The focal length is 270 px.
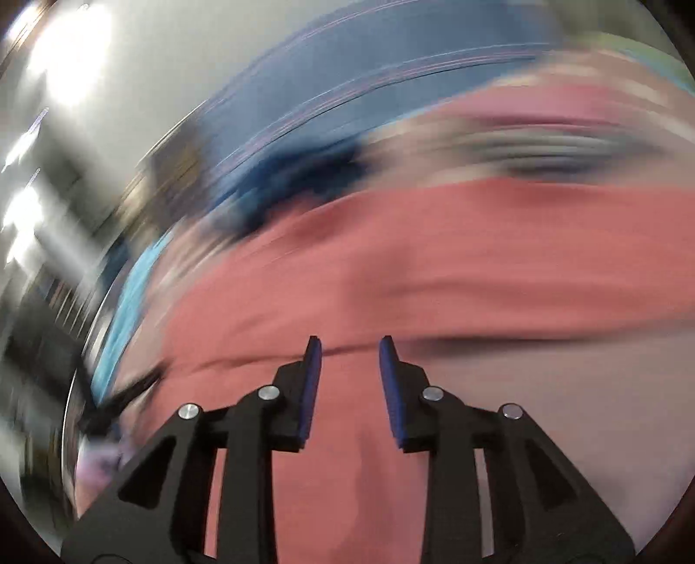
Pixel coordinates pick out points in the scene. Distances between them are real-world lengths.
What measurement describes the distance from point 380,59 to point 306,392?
937 mm

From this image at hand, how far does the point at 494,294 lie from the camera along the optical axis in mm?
151

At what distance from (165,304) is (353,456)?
1.994ft

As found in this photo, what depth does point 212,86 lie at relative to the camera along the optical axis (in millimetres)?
868

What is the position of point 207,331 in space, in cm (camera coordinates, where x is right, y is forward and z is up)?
(-17.5, 29.6, -7.0)

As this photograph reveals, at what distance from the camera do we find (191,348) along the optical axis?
0.29 m

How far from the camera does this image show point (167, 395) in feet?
0.83

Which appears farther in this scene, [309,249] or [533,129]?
[309,249]

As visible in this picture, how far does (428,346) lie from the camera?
0.15 meters

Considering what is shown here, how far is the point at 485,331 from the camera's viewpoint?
14.0 centimetres

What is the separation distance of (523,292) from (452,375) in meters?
0.07

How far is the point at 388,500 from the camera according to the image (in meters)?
0.10

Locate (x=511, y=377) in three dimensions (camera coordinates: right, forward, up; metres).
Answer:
(0.087, 0.116, -0.055)

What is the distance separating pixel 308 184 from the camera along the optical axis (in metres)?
0.30

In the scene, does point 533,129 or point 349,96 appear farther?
point 349,96

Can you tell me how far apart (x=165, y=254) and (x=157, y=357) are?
44.0 cm

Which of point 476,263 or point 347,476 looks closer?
point 347,476

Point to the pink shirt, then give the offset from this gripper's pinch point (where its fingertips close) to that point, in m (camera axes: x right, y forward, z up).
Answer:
[434,269], offset (0.062, 0.061, 0.041)
